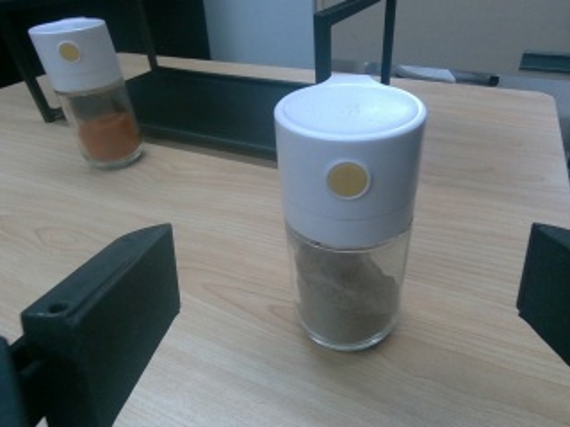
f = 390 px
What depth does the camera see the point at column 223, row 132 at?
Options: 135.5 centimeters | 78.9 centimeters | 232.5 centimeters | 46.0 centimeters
46.0 centimeters

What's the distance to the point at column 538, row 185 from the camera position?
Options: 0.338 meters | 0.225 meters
0.338 meters

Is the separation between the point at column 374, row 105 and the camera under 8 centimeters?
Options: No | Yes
No

